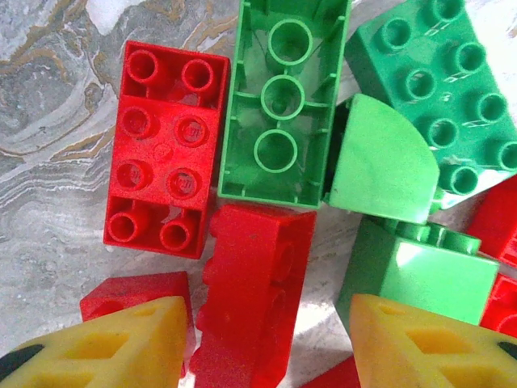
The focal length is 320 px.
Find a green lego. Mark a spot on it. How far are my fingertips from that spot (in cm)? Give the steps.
Where the fingertips would meet: at (266, 313), depth ~ 9.3 cm
Green lego: at (289, 48), depth ~ 10.5 cm
Forward = object depth - fingertip depth = 10.5 - 9.3 = 1.2 cm
Right of the fingertips ~ 0.8 cm
Down from the fingertips ~ -8.3 cm
Total distance = sqrt(forward**2 + right**2 + down**2) = sqrt(1.2**2 + 0.8**2 + (-8.3)**2) = 8.4 cm
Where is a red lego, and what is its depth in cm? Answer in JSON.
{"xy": [254, 275], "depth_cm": 8.5}
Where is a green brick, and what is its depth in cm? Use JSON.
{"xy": [426, 267], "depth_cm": 9.0}
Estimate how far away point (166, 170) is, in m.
0.099
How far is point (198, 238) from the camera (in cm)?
10.3
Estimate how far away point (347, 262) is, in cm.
12.2
